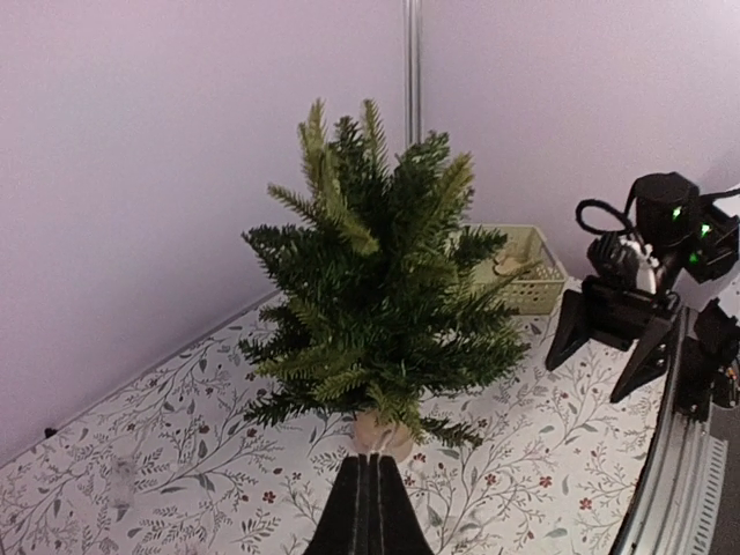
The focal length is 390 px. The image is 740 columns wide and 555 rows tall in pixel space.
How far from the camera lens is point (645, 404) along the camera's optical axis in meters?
0.492

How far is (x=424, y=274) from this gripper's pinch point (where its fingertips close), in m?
0.169

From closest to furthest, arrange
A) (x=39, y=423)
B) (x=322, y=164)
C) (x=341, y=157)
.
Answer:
(x=322, y=164), (x=341, y=157), (x=39, y=423)

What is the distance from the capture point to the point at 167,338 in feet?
2.084

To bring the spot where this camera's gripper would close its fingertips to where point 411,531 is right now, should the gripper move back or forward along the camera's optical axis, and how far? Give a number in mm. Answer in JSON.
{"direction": "back", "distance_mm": 33}

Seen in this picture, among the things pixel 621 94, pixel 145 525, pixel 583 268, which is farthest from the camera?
pixel 583 268

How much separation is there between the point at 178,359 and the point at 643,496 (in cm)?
75.0

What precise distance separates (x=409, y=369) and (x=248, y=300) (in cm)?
52.1

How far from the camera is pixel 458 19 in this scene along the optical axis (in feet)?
2.417

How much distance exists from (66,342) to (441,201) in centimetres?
58.9

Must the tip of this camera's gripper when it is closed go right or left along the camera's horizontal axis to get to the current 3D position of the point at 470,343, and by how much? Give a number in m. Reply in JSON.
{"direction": "right", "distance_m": 0.089}

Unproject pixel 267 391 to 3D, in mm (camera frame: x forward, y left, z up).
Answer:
(572, 151, -182)

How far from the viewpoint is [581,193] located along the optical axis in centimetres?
74.7

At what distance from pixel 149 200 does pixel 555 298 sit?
27.84 inches

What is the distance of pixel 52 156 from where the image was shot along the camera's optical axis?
39.5 centimetres

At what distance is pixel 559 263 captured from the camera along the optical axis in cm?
68.0

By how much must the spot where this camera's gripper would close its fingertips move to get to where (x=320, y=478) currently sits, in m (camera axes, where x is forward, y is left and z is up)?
(0.358, 0.058, -0.209)

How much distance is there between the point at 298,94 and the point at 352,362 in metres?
0.557

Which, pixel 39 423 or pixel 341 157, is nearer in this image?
pixel 341 157

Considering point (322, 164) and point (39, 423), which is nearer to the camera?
point (322, 164)

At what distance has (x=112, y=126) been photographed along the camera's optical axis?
0.447 meters

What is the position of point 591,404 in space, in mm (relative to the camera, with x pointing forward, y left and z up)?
(510, -341, -200)

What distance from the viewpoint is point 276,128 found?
66.6 cm

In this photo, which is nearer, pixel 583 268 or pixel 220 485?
pixel 220 485

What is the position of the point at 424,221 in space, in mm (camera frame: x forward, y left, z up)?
(257, -39, 33)

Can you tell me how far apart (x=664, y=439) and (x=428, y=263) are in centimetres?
50.9

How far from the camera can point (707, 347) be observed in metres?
0.458
